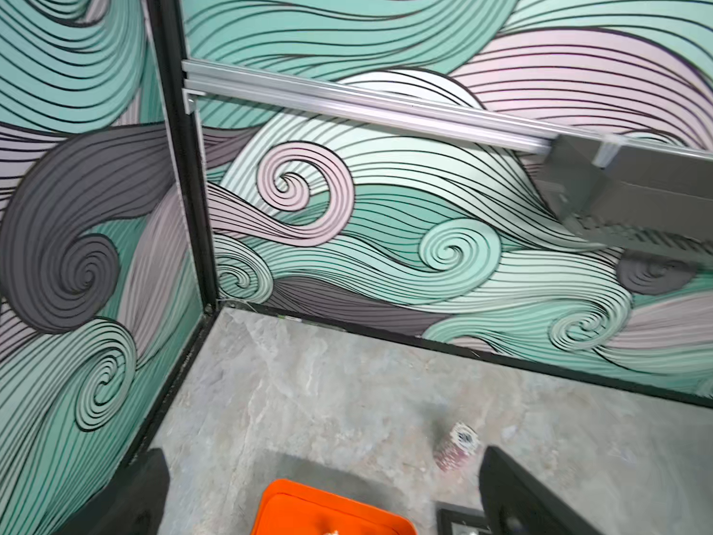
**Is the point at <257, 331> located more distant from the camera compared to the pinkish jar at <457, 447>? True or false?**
true

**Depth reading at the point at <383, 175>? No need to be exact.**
approx. 501 millimeters

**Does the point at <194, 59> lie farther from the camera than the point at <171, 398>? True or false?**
false

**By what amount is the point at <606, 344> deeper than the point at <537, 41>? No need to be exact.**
approx. 275 millimeters

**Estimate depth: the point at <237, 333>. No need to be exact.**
approx. 584 millimeters

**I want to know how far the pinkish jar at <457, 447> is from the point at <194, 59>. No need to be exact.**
approx. 594 millimeters

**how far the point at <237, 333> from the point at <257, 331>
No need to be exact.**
approx. 37 millimeters

